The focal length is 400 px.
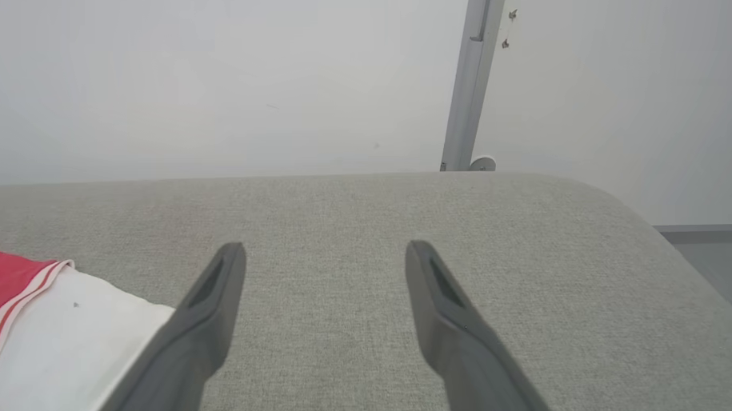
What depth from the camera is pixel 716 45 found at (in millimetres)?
596

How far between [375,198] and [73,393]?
274 mm

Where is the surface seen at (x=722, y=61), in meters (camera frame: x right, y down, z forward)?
(0.521, -0.211, 0.611)

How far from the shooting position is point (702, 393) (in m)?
0.26

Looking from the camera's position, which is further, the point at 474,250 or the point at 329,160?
the point at 329,160

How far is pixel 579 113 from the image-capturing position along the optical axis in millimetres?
630

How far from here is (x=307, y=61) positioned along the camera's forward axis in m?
0.51

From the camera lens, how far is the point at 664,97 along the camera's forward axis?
2.075ft

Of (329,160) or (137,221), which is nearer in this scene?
(137,221)

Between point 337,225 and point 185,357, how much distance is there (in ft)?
0.92

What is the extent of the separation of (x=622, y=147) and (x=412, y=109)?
36.6 cm

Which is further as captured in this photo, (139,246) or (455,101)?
(455,101)

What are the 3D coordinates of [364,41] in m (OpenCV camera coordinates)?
(-0.002, -0.211, 0.500)

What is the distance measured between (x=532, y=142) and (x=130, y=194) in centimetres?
57.5

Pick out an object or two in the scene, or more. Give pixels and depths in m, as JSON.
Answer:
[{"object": "grey metal post", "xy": [478, 41], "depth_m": 0.547}]

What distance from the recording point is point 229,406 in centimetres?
21.7

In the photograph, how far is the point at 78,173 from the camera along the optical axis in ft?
1.75

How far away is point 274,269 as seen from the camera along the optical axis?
0.979 feet
